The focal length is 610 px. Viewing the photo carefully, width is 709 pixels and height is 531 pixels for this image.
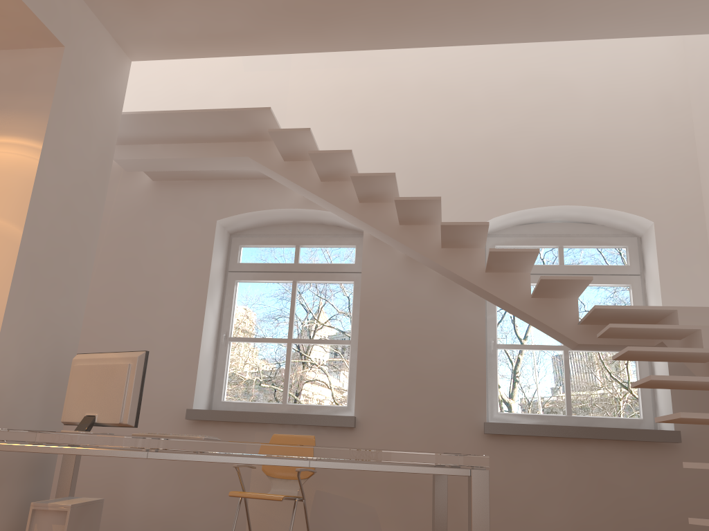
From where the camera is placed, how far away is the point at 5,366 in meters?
3.24

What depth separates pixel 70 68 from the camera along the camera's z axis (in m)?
3.78

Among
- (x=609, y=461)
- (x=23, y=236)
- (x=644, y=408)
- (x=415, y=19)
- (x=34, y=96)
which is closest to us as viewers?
(x=23, y=236)

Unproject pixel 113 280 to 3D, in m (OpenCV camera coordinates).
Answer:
(-2.09, 0.13, 5.34)

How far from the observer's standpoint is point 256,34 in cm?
413

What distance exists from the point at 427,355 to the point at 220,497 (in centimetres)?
191

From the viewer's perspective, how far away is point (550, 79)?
5.32 metres

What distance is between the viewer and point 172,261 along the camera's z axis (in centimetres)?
531

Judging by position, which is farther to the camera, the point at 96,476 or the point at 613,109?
the point at 613,109

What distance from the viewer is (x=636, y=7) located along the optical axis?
3.71 metres

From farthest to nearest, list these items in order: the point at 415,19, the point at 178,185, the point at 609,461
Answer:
the point at 178,185 → the point at 609,461 → the point at 415,19

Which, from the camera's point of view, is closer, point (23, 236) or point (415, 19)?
point (23, 236)

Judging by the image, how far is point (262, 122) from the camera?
14.7 ft

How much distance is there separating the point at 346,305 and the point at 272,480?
317 cm

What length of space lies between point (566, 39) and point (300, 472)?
336 cm

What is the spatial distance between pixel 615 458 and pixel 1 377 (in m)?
3.94

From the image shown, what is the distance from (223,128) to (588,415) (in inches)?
184

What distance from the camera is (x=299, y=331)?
281 inches

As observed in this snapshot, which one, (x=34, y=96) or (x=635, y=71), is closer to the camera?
(x=34, y=96)

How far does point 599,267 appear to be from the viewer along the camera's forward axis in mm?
5096

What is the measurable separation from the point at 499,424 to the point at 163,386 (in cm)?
267

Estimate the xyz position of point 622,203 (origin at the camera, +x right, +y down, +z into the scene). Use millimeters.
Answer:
(2134, -494, 4895)

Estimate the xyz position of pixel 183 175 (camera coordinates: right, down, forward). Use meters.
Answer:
(-1.52, -0.80, 5.45)
